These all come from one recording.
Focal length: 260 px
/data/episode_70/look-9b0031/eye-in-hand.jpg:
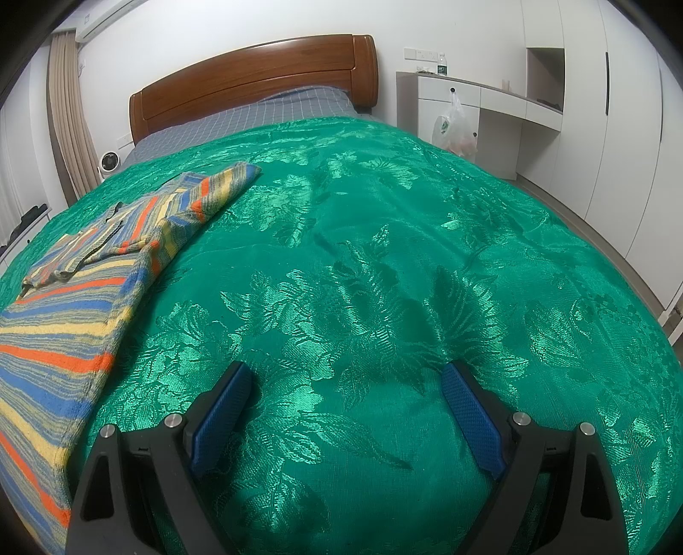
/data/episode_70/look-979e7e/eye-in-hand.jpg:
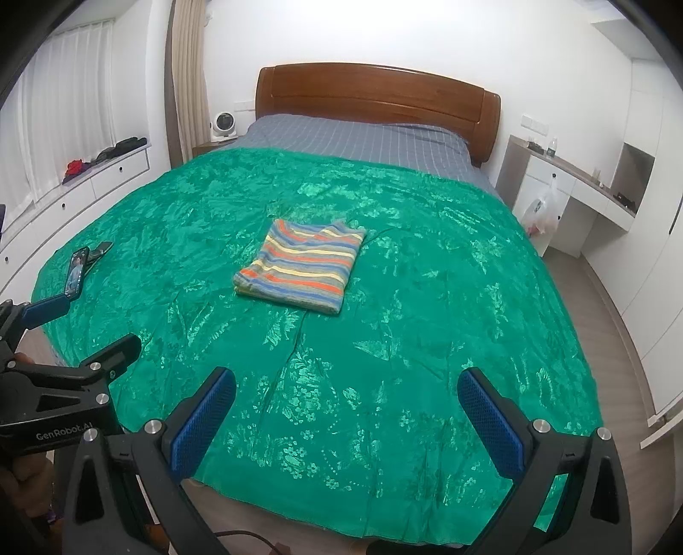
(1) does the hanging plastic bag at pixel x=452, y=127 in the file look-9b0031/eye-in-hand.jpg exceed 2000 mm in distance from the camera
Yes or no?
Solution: no
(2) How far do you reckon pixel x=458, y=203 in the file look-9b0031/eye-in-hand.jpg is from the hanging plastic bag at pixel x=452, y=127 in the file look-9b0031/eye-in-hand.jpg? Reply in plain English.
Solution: Roughly 1469 mm.
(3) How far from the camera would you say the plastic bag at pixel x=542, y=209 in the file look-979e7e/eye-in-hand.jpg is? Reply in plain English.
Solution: I'd estimate 1350 mm.
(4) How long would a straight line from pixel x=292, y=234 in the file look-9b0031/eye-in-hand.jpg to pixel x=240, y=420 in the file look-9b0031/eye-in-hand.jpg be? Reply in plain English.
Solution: Best guess: 130 mm.
